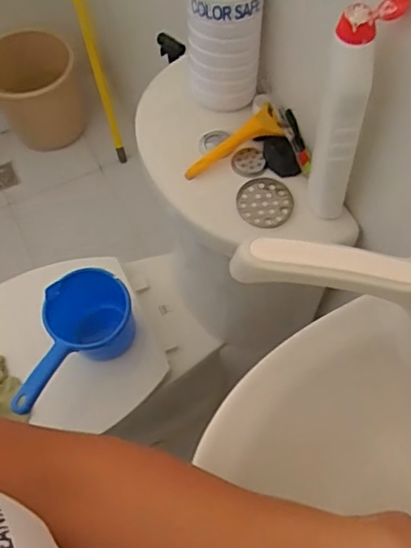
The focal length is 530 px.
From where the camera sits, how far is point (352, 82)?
1.623ft

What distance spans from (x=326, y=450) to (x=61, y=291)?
57.0 cm

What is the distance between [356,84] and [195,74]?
0.977 feet

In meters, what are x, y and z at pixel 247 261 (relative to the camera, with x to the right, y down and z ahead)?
(0.027, -0.008, 0.339)

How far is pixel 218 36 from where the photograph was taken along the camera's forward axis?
0.670 m

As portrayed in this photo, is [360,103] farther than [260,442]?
Yes

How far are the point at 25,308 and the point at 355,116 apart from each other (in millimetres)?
794

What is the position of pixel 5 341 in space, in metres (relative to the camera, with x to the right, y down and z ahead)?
(-0.401, 0.136, 1.100)

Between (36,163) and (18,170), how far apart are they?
60 millimetres

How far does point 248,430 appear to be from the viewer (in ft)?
1.481

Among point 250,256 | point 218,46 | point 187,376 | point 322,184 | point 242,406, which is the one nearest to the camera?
point 250,256

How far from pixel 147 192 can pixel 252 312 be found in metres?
0.848

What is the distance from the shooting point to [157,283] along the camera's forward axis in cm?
107.6

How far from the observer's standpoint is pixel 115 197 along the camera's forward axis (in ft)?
5.721

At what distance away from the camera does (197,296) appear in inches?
40.74

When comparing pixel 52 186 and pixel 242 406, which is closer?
pixel 242 406

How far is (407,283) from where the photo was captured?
0.345 m

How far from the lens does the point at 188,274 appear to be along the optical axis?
105.5 cm

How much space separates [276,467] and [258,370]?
87 millimetres

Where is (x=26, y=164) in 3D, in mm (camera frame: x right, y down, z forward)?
(-556, -342, 1722)

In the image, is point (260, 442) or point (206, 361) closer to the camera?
point (260, 442)

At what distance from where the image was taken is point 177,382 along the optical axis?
97.1 centimetres

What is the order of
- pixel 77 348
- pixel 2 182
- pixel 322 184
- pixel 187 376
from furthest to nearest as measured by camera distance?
1. pixel 2 182
2. pixel 187 376
3. pixel 77 348
4. pixel 322 184
